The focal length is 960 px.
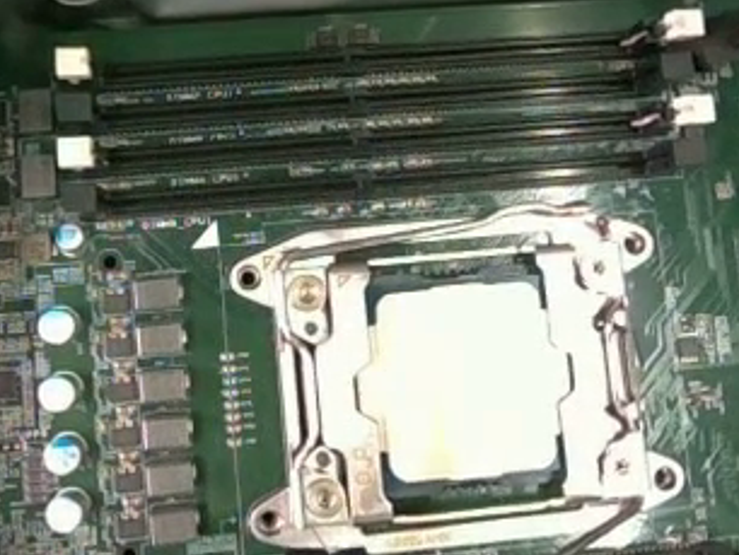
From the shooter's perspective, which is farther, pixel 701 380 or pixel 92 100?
pixel 701 380

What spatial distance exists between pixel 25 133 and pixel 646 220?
151 mm

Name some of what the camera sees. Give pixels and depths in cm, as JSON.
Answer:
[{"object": "cpu cover", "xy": [324, 396], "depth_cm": 22.0}]

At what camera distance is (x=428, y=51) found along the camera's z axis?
23.2 centimetres

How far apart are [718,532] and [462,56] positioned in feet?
0.422

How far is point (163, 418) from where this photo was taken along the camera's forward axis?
0.213m

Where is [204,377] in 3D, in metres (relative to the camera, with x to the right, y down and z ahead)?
(-0.038, 0.023, 0.221)

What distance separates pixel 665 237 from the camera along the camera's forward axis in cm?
24.0

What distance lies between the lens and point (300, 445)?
220 millimetres

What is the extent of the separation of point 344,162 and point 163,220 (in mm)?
45

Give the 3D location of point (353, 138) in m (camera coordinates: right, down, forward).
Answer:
(-0.004, -0.033, 0.228)

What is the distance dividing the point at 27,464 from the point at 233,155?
0.085 meters

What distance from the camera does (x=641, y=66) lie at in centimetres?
23.4

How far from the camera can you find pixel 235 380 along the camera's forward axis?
22.2cm

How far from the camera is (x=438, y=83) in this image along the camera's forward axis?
23.2 cm

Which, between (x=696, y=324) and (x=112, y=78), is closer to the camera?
(x=112, y=78)

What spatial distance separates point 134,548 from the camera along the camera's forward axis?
0.218 meters

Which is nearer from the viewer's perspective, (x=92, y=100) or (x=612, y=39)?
(x=92, y=100)
